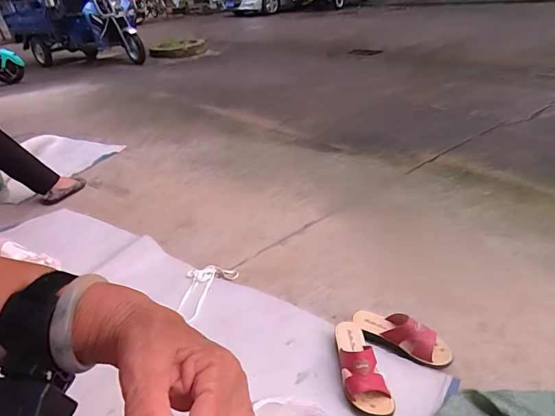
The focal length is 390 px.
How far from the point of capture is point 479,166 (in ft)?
5.657

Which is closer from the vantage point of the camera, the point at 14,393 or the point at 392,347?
the point at 14,393

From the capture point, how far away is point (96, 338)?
0.818 feet

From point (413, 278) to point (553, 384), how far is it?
416 mm

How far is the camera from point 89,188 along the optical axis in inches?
68.93

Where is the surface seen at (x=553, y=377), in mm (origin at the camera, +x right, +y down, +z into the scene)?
(590, 362, 832)

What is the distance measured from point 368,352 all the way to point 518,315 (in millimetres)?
454

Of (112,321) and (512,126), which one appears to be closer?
(112,321)

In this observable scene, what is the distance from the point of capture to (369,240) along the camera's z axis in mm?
1390

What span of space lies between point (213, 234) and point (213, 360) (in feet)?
3.962

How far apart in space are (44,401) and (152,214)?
4.553ft

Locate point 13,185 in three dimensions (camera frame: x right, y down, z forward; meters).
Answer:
(-1.211, -0.104, 1.784)

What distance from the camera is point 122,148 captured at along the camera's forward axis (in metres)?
2.313

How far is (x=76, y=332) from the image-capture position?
0.251 metres

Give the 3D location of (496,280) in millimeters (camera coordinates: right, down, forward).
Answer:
(626, 208, 1109)

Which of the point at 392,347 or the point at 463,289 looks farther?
the point at 463,289

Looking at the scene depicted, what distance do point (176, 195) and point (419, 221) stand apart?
100.9 cm

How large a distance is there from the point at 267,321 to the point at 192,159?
3.942 ft

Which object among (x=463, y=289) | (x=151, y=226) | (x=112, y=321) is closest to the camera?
(x=112, y=321)

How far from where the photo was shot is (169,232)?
4.855 ft

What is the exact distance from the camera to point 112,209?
5.364 ft

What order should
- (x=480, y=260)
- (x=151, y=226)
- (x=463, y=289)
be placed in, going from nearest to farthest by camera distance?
(x=463, y=289) → (x=480, y=260) → (x=151, y=226)

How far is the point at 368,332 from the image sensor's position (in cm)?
93.6
